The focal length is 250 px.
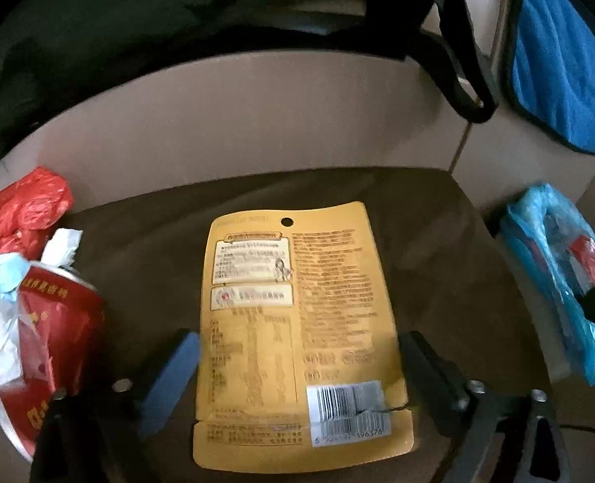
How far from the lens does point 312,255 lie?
14.1cm

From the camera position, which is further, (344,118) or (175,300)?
(344,118)

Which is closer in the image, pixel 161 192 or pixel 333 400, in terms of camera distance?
pixel 333 400

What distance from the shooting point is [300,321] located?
4.64 inches

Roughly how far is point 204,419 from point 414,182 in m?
0.216

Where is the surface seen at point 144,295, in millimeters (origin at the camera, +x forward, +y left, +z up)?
(126, 89, -30)

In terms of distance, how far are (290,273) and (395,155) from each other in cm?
14.0

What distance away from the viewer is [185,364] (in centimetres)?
8.8

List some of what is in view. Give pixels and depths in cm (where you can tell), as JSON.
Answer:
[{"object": "crumpled red plastic bag", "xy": [22, 215]}, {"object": "flat yellow snack pouch", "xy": [299, 331], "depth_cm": 11.5}, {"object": "red can", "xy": [50, 339]}, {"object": "dark brown table", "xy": [443, 269], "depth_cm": 13.7}]

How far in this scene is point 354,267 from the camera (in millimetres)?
138

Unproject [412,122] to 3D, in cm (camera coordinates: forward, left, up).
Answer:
(17.2, -9.0, 9.6)

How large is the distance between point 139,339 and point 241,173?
14.1 centimetres

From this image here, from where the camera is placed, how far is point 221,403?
0.092 meters

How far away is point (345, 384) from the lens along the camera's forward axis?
9.8 centimetres

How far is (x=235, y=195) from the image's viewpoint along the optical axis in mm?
176

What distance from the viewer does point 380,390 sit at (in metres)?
0.096

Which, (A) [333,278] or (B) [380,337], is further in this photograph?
(A) [333,278]

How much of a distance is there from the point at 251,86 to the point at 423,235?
15.0 centimetres
